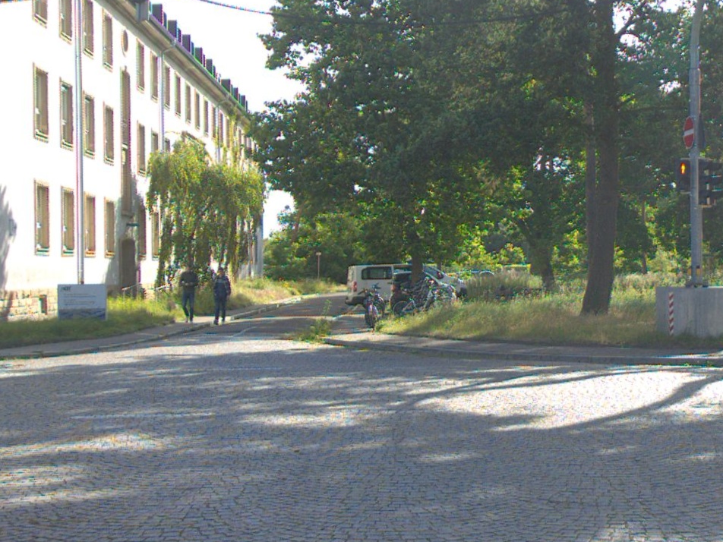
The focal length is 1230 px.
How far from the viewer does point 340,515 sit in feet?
25.8

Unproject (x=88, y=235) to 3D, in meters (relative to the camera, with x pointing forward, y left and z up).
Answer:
(46.40, 9.90, 1.24)

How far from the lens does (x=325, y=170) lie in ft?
142

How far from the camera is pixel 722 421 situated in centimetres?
1195

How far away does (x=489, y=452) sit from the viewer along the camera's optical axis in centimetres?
1031

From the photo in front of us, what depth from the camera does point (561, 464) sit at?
9572 millimetres

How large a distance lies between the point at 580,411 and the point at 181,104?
177 feet

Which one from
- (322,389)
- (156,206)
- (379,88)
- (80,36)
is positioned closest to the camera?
(322,389)

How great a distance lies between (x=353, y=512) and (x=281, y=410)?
240 inches

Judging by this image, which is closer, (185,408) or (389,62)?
(185,408)

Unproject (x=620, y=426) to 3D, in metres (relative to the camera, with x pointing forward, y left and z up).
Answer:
(11.73, -2.51, -1.45)

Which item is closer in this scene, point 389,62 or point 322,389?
point 322,389

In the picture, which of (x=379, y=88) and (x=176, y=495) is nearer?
(x=176, y=495)

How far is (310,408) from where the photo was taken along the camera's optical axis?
45.7 ft

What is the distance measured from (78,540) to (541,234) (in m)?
62.4

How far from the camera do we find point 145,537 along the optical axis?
7.31 m

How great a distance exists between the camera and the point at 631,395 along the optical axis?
14.5 meters

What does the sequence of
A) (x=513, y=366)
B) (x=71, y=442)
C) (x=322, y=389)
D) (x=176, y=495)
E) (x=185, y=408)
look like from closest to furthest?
(x=176, y=495)
(x=71, y=442)
(x=185, y=408)
(x=322, y=389)
(x=513, y=366)

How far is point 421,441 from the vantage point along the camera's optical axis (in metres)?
11.2

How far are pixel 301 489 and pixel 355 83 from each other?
33459mm

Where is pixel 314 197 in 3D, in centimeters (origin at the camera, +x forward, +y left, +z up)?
(4225, 157, 238)

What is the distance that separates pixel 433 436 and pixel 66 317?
2494cm

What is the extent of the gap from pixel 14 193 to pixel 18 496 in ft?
97.2
